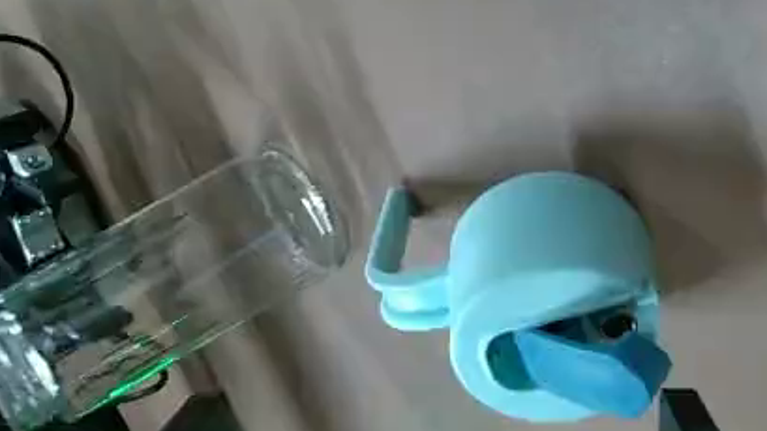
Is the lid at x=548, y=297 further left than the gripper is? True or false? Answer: false
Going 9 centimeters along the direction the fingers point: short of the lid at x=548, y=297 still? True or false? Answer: false
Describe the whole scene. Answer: A clear, cylindrical container lies at an angle on the left, next to a light blue plastic piece with a hooked handle and a darker blue flap. Both are on a plain greyish-brown surface with soft shadows. Dark mechanical parts and a black cable show at the left edge.
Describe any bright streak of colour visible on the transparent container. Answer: A bright green streak of light runs along the lower side of the transparent container.
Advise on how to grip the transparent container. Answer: Grip it gently but firmly around its smooth cylindrical body, since it could slip or break if it is glass.
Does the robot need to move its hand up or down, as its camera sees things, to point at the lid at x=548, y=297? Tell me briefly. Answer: Up in the wrist-cam view.
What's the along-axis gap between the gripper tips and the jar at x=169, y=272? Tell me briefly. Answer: About 17 centimeters along the axis.
